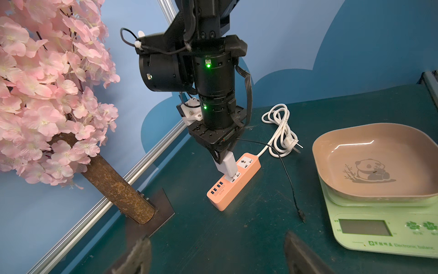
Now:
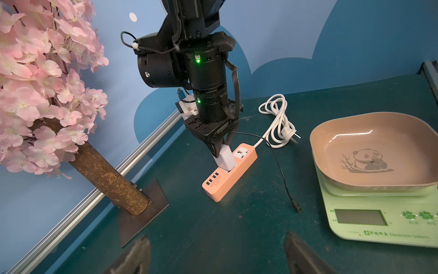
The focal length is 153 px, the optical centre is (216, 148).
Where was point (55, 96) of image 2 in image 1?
[71, 112]
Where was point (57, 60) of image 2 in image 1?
[74, 79]
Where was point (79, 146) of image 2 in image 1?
[91, 158]
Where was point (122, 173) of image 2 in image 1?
[129, 182]
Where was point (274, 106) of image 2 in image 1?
[277, 116]
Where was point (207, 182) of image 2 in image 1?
[211, 191]
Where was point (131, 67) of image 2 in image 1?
[139, 80]
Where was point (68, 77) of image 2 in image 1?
[83, 94]
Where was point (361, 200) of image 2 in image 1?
[365, 210]
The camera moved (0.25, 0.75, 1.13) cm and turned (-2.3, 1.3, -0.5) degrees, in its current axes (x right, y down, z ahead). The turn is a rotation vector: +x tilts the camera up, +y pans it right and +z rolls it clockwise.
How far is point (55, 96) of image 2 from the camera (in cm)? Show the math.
Same point in image 1: (71, 112)
Lens distortion: small
With the camera's turn undone = (71, 112) rotated by (2.3, -1.3, 0.5) degrees = (63, 103)
Disparity in x = 63 - 55 = 8 px, too small to triangulate
Depth: about 26.2 cm
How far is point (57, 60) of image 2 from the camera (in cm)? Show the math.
Same point in image 1: (74, 79)
Lens distortion: small, but non-square pixels can throw off triangulation
Depth: about 26.7 cm
